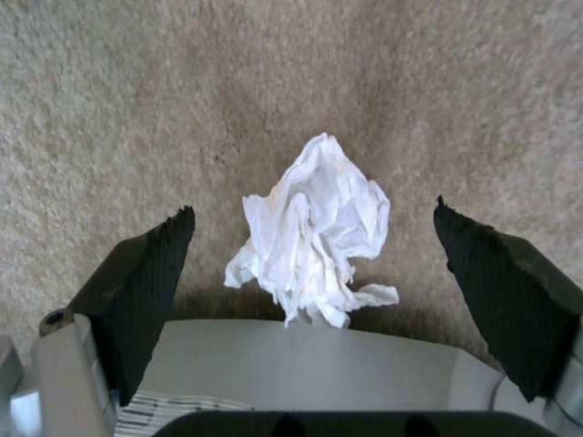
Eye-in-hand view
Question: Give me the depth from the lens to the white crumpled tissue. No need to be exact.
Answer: ~16 cm

